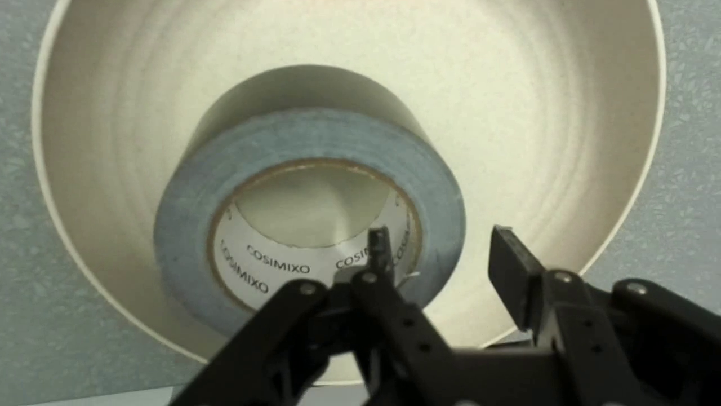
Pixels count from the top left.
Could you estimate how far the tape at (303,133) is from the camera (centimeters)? 12.5 centimetres
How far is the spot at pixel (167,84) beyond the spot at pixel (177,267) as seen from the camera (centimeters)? 2.4 centimetres
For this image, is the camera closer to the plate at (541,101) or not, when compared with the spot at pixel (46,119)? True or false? false
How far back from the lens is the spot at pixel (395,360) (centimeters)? 8.6 centimetres
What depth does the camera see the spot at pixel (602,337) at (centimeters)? 9.1 centimetres
